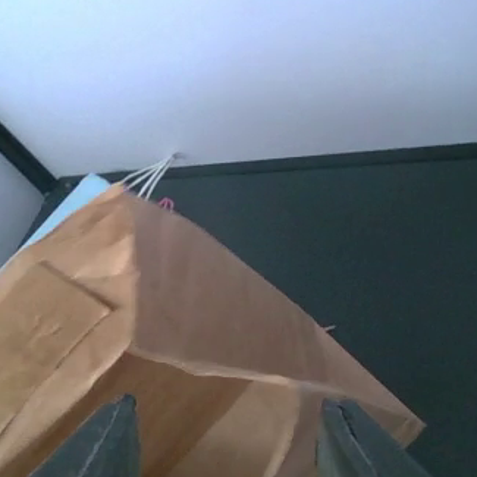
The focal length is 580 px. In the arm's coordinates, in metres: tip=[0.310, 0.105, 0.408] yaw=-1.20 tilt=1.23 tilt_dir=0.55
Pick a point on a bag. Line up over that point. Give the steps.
Bag: pixel (56, 363)
Where the gripper would land: below the image
Offset right in the image ≈ -0.114 m
Offset up in the image ≈ 0.077 m
Image right, in the arm's axes = (cos(yaw), sin(yaw)) = (cos(-1.20), sin(-1.20)) = (0.362, -0.932)
Image up, in the arm's axes = (-sin(yaw), cos(yaw)) = (0.932, 0.362)
Move = offset right * image right + offset up * image up = -0.114 * (0.362, -0.932) + 0.077 * (0.932, 0.362) = (0.030, 0.134) m
Goal = tip + move = (0.310, 0.105) + (0.030, 0.134) = (0.340, 0.239) m
Distance to move = sqrt(0.030^2 + 0.134^2) = 0.137 m
Lined up to begin with (within 0.02 m)? 0.137 >= 0.02, so no
